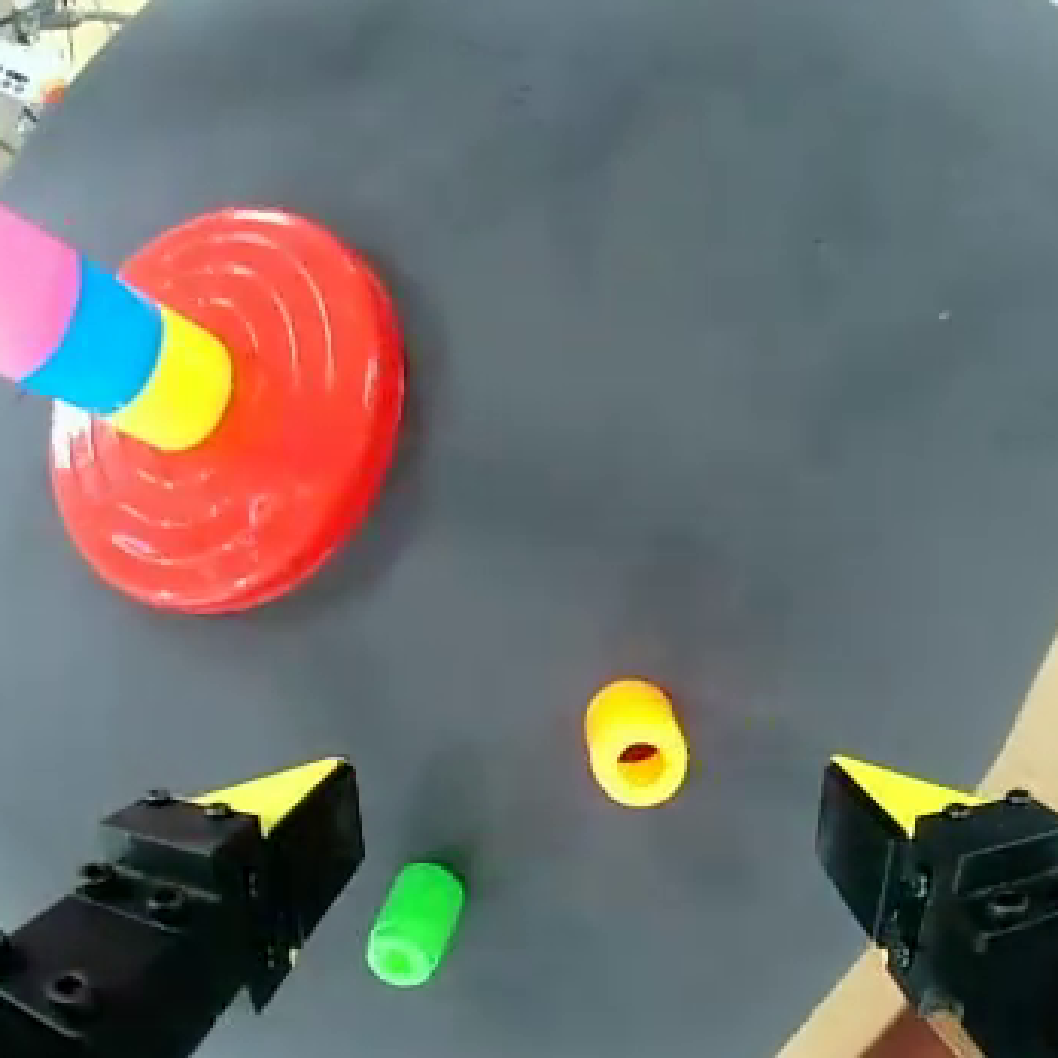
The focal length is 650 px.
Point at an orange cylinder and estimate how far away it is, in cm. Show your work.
Pixel: (636, 749)
Edges: (588, 741), (685, 741)
Size in the image = 685 − 588 = 97 px
Physical size ≈ 2.9 cm
Distance from the camera = focal length × physical size ÷ size in the image = 650 × 2.9 ÷ 97 = 19.4 cm
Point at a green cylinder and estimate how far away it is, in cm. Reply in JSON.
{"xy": [414, 928], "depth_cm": 18.4}
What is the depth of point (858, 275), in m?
0.24
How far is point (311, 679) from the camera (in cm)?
23.1
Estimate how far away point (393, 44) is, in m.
0.24
